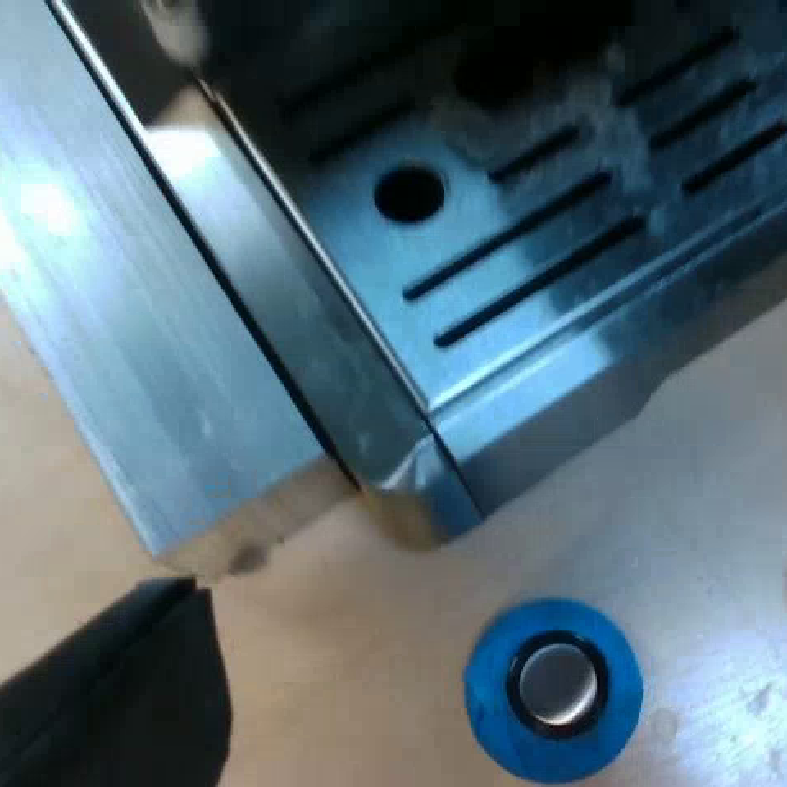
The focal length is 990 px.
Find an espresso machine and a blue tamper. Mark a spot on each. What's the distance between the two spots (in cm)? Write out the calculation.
Espresso machine: at (538, 246), depth ≈ 26.5 cm
Blue tamper: at (553, 686), depth ≈ 27.9 cm
Difference across the image ≈ 12.1 cm
Depth difference = 27.9 − 26.5 = 1.4 cm
Distance = √(difference across the image² + depth difference²) = √(12.1² + 1.4²) = 12.2 cm
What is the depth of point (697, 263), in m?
0.266
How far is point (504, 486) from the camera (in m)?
0.280
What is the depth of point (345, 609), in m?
0.299
